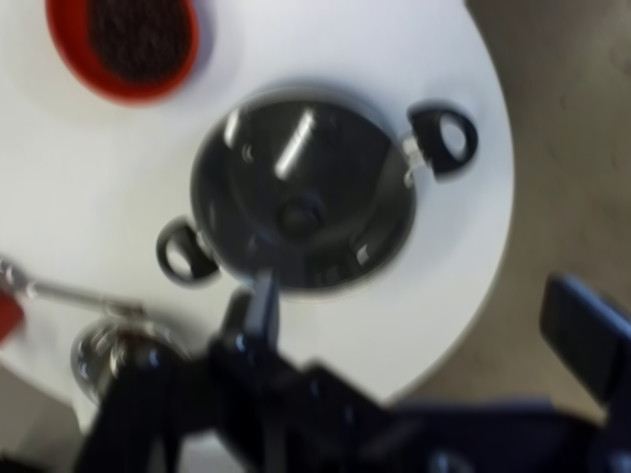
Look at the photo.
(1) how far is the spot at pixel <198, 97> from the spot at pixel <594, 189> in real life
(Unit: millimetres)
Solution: 1273 mm
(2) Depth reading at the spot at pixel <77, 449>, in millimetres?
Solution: 1338 mm
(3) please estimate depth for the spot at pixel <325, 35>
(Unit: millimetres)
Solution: 547 mm
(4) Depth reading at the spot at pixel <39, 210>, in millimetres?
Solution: 694 mm
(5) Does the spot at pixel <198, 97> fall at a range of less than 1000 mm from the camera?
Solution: yep
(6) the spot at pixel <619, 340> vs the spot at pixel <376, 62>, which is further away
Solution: the spot at pixel <376, 62>
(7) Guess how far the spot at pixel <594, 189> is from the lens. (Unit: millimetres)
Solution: 1420 mm
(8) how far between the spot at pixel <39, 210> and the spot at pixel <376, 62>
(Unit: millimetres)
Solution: 513 mm
